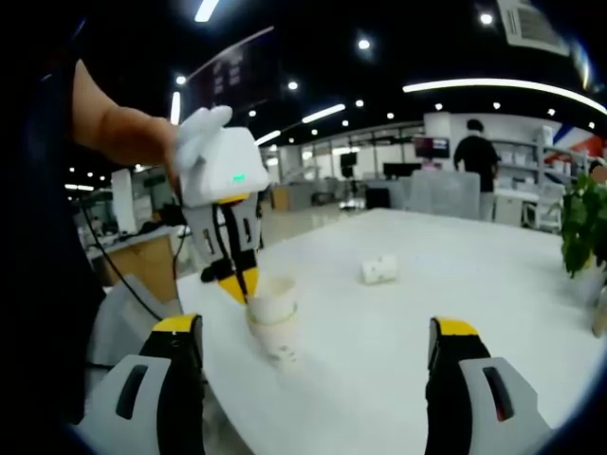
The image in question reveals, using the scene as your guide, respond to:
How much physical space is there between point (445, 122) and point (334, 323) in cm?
546.8

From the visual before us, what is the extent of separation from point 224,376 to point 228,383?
0.015m

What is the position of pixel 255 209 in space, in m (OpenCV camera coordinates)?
(-0.063, -0.022, 0.212)

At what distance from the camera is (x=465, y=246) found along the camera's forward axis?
561 mm

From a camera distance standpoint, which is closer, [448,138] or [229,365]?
[229,365]

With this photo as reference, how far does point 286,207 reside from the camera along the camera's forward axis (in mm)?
5703

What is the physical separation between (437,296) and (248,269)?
38.5cm

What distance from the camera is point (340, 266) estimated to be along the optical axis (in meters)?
0.565

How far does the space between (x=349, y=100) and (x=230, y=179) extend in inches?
198.41

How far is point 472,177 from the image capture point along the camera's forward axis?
2.702ft

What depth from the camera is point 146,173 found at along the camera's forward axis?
4.786m

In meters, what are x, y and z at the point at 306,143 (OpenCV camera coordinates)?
(-0.212, -2.706, 5.861)

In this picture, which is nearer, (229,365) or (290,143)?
(229,365)

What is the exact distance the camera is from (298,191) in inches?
224.65

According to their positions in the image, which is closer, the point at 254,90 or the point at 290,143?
the point at 254,90

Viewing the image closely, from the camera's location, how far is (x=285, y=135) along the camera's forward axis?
5741 millimetres

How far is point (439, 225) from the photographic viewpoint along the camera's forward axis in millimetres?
833
